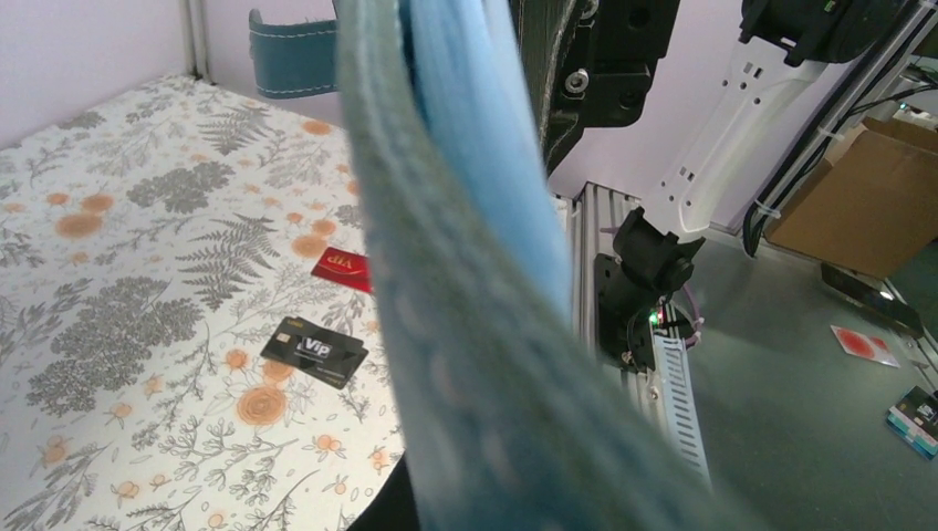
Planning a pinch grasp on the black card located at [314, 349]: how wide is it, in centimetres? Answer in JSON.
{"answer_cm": 4.9}
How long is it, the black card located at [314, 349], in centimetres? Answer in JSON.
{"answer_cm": 9.0}
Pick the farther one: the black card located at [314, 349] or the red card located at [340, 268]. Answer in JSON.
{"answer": "red card"}
